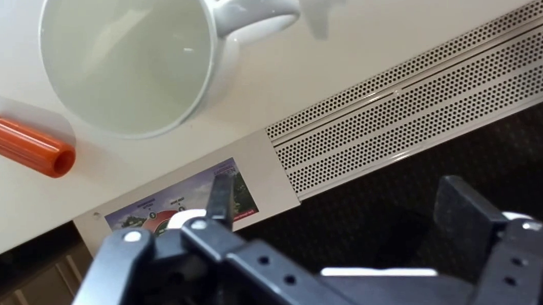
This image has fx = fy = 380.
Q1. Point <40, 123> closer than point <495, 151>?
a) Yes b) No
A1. a

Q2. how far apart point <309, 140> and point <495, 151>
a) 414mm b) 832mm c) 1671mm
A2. b

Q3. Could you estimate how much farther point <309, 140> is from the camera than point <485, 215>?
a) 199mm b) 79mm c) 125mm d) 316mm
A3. d

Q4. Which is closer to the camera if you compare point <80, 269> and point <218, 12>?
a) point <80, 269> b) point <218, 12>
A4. b

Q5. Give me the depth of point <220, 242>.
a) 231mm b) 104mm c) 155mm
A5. b

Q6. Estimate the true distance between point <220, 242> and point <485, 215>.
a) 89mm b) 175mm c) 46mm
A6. a

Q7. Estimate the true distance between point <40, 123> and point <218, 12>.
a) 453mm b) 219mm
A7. b

